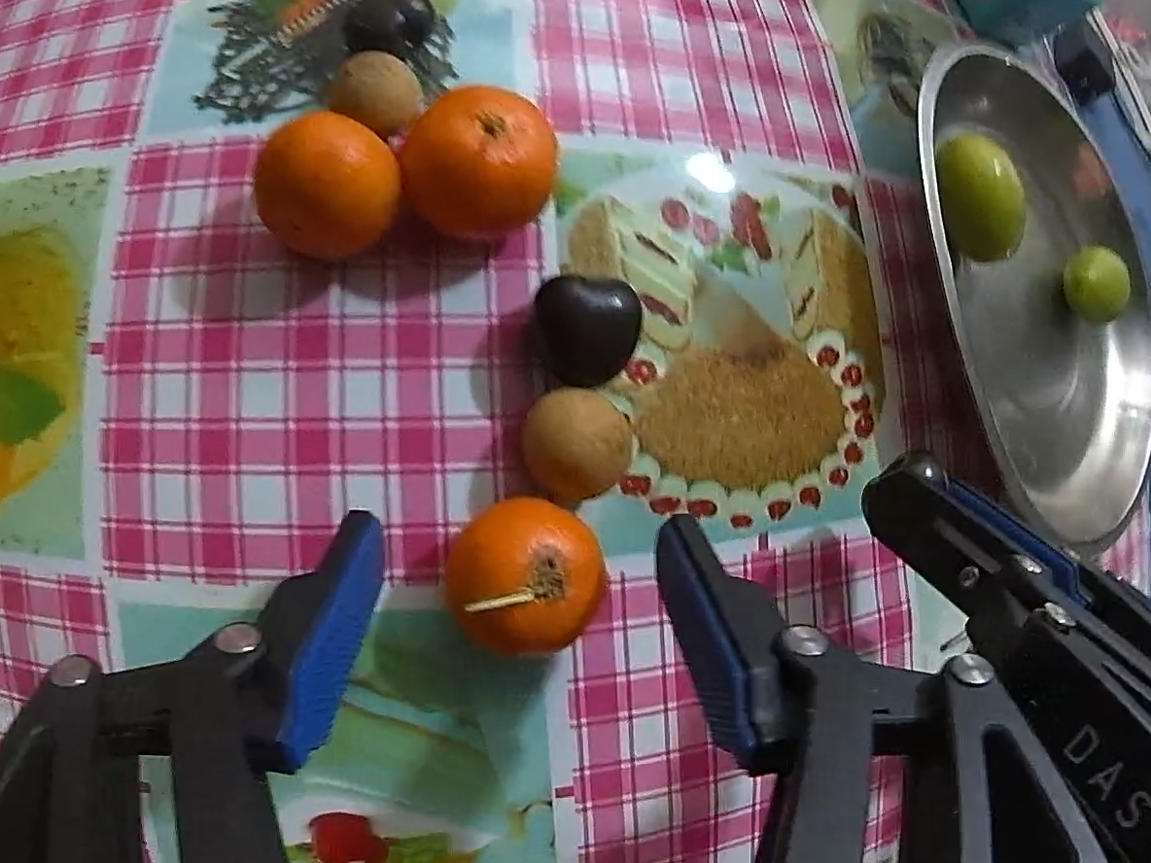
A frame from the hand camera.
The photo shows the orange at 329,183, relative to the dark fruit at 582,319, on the left.
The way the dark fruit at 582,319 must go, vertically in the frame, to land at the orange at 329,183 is up.
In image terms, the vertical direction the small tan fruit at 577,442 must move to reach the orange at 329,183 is up.
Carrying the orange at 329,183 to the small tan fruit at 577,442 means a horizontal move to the right in the frame.
